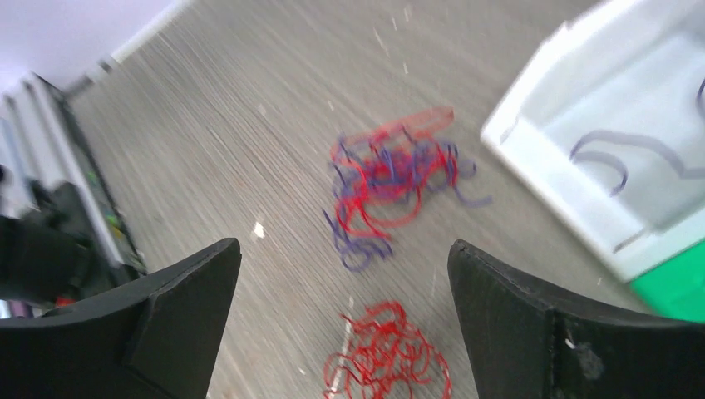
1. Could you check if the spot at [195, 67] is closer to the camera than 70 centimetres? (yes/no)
Yes
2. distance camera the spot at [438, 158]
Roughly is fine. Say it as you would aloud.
Twenty-eight centimetres
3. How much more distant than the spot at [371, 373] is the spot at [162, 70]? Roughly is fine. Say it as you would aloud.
Seventeen centimetres
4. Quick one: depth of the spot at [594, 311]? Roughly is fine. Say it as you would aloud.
Seven centimetres
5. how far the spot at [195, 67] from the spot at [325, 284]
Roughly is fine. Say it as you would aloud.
Twenty-nine centimetres
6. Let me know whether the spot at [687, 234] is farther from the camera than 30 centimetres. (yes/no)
No
